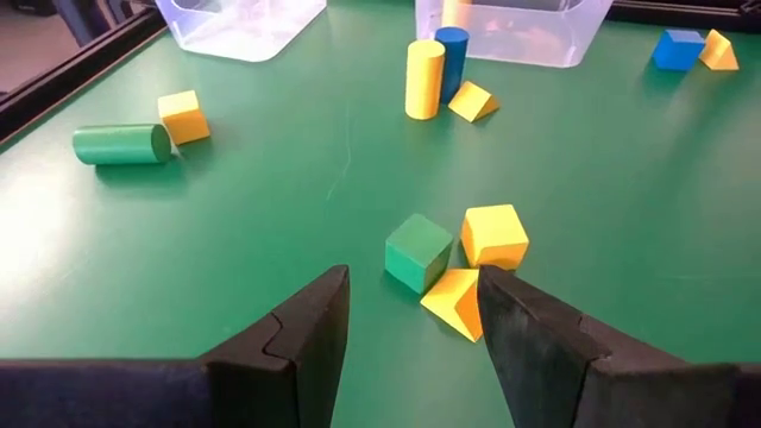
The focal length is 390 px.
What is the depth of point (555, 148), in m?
0.325
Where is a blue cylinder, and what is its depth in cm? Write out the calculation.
Location: (451, 57)
Edges: (452, 26), (452, 96)
Apparent size = 96 − 26 = 70 px
True size ≈ 5.9 cm
Depth = focal length × true size / apparent size = 390 × 5.9 / 70 = 32.9 cm
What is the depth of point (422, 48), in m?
0.313
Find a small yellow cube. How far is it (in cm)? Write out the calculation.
Location: (184, 118)
Edges: (176, 94), (190, 142)
Apparent size = √((190 − 176)² + (142 − 94)²) = 50 px
True size ≈ 4.1 cm
Depth = focal length × true size / apparent size = 390 × 4.1 / 50 = 32.0 cm
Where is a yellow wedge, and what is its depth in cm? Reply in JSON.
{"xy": [458, 302], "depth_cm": 21.2}
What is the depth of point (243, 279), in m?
0.245
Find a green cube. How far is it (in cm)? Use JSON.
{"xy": [419, 251], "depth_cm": 22.0}
